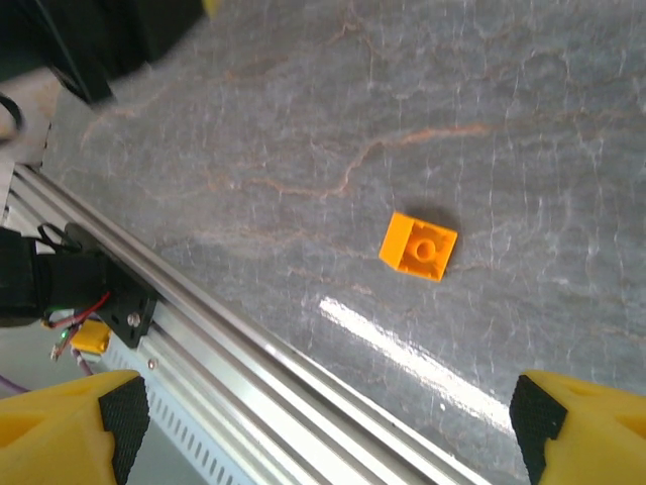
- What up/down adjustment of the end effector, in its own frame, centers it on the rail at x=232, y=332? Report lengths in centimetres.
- Shift 15.2 centimetres down.
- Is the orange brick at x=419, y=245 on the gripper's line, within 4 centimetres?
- No.
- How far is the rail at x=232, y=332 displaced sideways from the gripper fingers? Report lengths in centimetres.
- Roughly 8.3 centimetres left for the rail at x=232, y=332.
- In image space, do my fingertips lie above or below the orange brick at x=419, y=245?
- The fingertips appear below the orange brick at x=419, y=245 in the picture.
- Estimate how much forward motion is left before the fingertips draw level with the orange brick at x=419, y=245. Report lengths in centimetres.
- 14.1 centimetres from the fingertips.
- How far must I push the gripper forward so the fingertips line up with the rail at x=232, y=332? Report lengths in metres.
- I'd say 0.206 metres.
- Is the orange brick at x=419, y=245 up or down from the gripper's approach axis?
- It's down.
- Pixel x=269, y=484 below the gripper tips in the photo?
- Yes.
